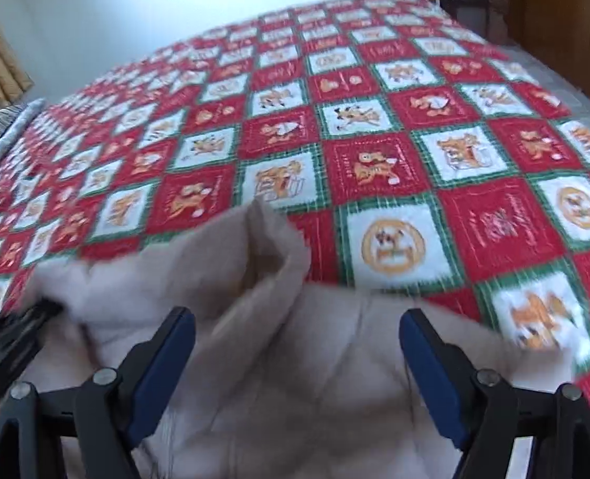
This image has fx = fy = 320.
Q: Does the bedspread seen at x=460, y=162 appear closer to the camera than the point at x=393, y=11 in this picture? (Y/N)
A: Y
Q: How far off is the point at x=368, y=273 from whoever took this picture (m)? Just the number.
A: 0.237
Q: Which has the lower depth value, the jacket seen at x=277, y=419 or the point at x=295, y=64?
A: jacket seen at x=277, y=419
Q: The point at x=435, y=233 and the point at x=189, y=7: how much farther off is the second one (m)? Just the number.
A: 1.229
